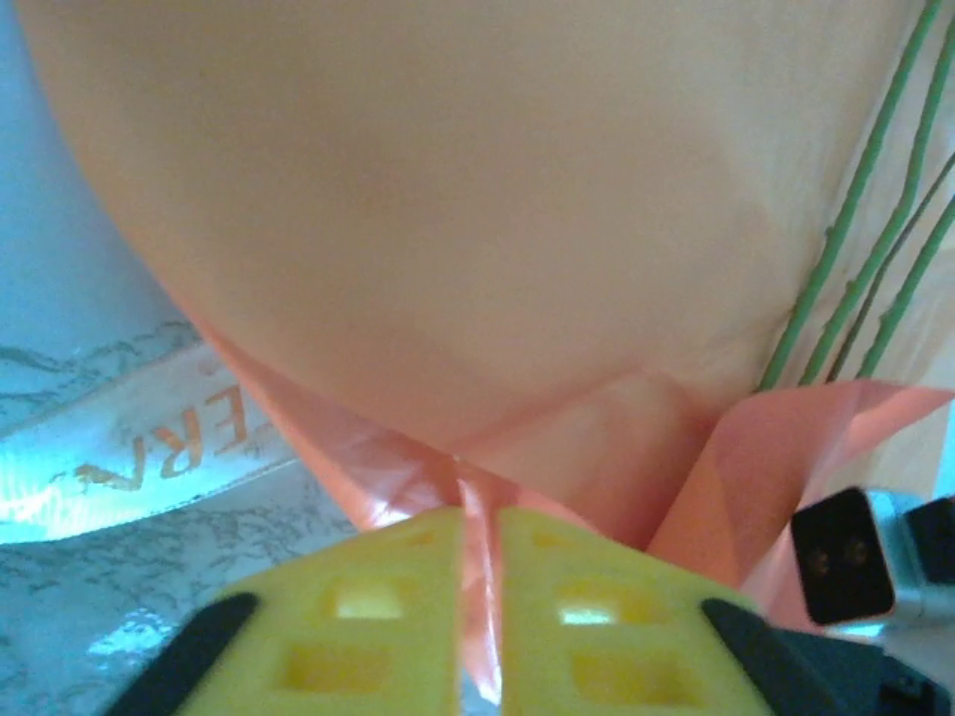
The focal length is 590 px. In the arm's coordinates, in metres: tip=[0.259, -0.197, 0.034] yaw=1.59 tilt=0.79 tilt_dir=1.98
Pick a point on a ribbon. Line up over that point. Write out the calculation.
Ribbon: at (135, 448)
Going straight down, the gripper lands at: (399, 488)
Error right in the picture ~ -0.042 m
Error up in the picture ~ 0.019 m
Picture right, in the arm's axes = (cos(yaw), sin(yaw)) = (cos(1.59), sin(1.59)) = (-0.019, 1.000)
Picture up, in the arm's axes = (-sin(yaw), cos(yaw)) = (-1.000, -0.019)
Move = error right * picture right + error up * picture up = -0.042 * (-0.019, 1.000) + 0.019 * (-1.000, -0.019) = (-0.018, -0.042) m
Target = tip + move = (0.259, -0.197) + (-0.018, -0.042) = (0.241, -0.239) m
Length of the move = sqrt((-0.018)**2 + (-0.042)**2) = 0.046 m
Lined up to begin with (within 0.02 m)? 0.046 >= 0.02, so no
